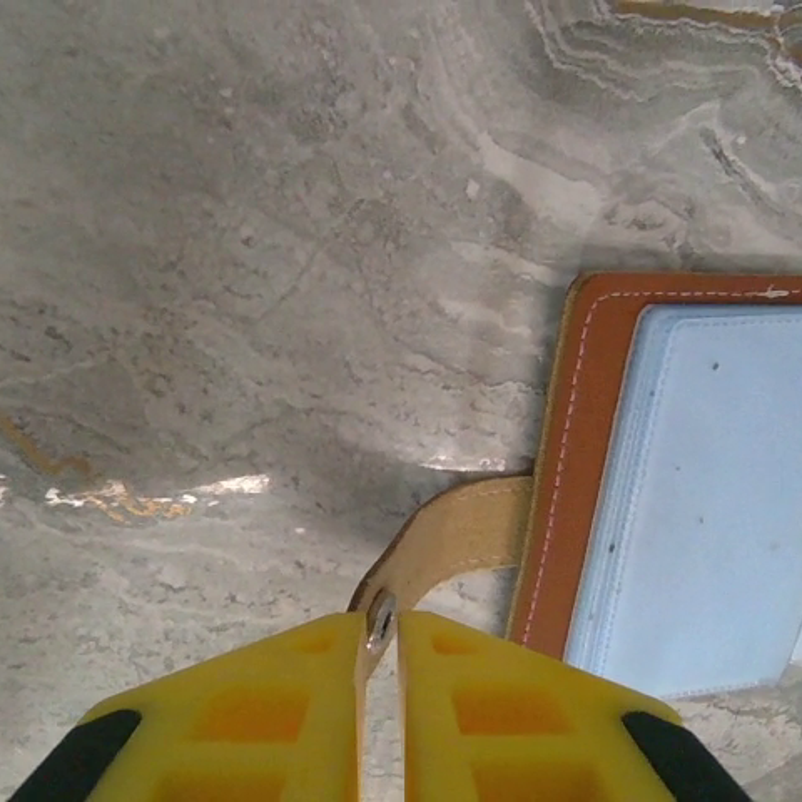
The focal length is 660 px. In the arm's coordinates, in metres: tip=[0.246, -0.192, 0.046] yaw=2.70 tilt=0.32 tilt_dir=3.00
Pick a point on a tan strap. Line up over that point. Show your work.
Tan strap: at (470, 527)
Spot straight below the gripper: (326, 527)
Error right in the picture ~ 0.030 m
Error up in the picture ~ -0.005 m
Picture right, in the arm's axes = (cos(yaw), sin(yaw)) = (cos(2.70), sin(2.70)) = (-0.904, 0.427)
Picture up, in the arm's axes = (-sin(yaw), cos(yaw)) = (-0.427, -0.904)
Move = error right * picture right + error up * picture up = 0.030 * (-0.904, 0.427) + (-0.005) * (-0.427, -0.904) = (-0.025, 0.017) m
Goal = tip + move = (0.246, -0.192) + (-0.025, 0.017) = (0.221, -0.175) m
Length of the move = sqrt((-0.025)**2 + 0.017**2) = 0.030 m
Lined up before the move (within 0.02 m)? 0.030 >= 0.02, so no
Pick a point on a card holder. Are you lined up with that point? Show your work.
Card holder: at (752, 458)
Spot straight below the gripper: (326, 527)
Error right in the picture ~ 0.088 m
Error up in the picture ~ 0.006 m
Picture right, in the arm's axes = (cos(yaw), sin(yaw)) = (cos(2.70), sin(2.70)) = (-0.904, 0.427)
Picture up, in the arm's axes = (-sin(yaw), cos(yaw)) = (-0.427, -0.904)
Move = error right * picture right + error up * picture up = 0.088 * (-0.904, 0.427) + 0.006 * (-0.427, -0.904) = (-0.082, 0.032) m
Goal = tip + move = (0.246, -0.192) + (-0.082, 0.032) = (0.164, -0.160) m
Length of the move = sqrt((-0.082)**2 + 0.032**2) = 0.088 m
Lined up (within 0.02 m)? 0.088 >= 0.02, so no
